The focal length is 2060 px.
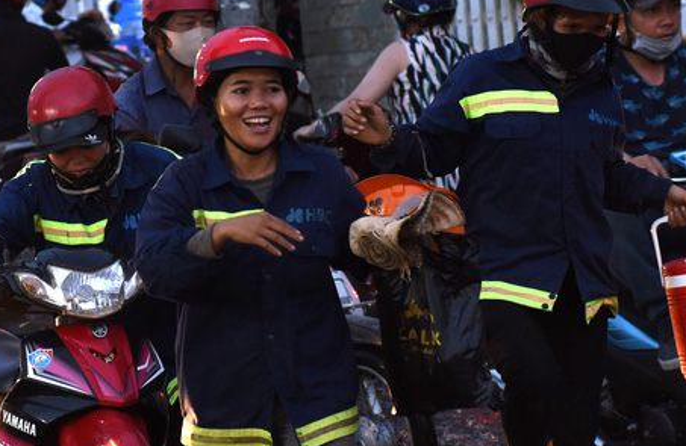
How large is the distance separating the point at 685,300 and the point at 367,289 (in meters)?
2.31

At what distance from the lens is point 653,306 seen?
7.22 m

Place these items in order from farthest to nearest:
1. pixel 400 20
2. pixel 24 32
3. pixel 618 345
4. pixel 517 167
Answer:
pixel 24 32 > pixel 400 20 > pixel 618 345 > pixel 517 167

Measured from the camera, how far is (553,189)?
5912 mm

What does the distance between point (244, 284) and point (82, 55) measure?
863cm

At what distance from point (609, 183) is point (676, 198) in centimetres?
20

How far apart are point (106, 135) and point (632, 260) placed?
2.13 m

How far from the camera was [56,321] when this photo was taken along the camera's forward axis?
19.4ft

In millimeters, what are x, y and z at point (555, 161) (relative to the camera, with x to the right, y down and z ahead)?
(607, -178, 5909)

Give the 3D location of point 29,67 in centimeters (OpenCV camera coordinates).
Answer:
(-171, -85, 1126)

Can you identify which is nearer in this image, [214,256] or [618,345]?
[214,256]

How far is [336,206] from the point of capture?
525 centimetres

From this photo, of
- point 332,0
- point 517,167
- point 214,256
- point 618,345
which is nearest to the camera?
point 214,256

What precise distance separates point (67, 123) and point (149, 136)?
1745 mm

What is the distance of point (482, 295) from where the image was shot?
236 inches

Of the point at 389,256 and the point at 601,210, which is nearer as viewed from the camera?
the point at 389,256

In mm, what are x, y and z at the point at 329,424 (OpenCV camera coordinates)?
(-34, 504, 5154)

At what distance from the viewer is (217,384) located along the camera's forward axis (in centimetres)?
521

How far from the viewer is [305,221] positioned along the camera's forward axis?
17.1 feet

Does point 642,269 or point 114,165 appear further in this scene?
point 642,269

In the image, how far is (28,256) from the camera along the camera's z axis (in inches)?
238

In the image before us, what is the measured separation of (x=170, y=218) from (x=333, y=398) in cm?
61

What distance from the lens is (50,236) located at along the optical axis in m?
6.15
